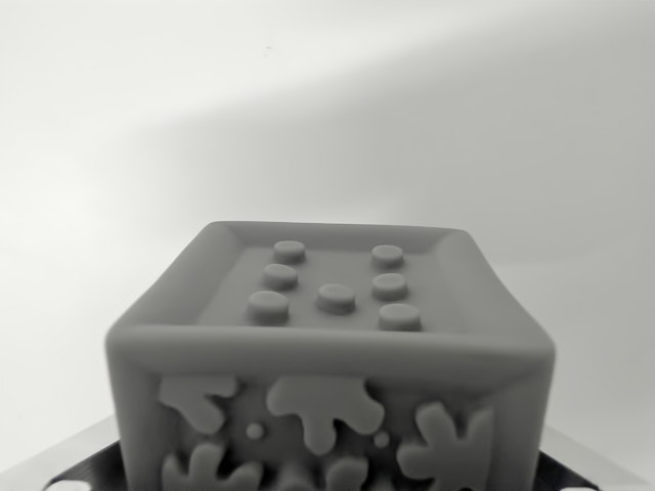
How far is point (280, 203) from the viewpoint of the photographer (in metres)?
0.183

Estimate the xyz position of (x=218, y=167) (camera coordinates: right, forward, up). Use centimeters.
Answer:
(-4.0, 17.9, 2.8)

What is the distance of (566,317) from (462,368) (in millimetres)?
143

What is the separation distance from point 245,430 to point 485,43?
0.145 m

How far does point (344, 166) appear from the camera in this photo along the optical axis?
0.587 feet

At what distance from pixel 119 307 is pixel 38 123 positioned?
7.0 centimetres

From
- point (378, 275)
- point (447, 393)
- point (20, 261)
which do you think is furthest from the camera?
point (20, 261)

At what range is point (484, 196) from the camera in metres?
0.182

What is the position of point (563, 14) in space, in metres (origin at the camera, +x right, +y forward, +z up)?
(0.072, 0.165, 0.074)

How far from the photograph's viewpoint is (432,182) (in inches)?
7.11

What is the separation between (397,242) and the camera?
10.6 centimetres

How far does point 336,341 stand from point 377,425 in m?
0.014

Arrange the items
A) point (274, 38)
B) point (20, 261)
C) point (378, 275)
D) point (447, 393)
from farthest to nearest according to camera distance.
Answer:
point (20, 261) → point (274, 38) → point (378, 275) → point (447, 393)

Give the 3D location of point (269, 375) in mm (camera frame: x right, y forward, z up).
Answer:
(-9, 71, -18)

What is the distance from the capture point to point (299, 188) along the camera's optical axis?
181 mm

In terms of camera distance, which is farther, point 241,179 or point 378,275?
point 241,179

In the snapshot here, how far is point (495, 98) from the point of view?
17.3 cm

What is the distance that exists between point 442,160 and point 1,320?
173 millimetres

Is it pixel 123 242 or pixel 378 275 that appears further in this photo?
pixel 123 242

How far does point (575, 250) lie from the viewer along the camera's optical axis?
0.188 meters

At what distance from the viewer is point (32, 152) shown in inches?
7.01

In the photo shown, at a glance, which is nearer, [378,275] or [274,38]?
[378,275]
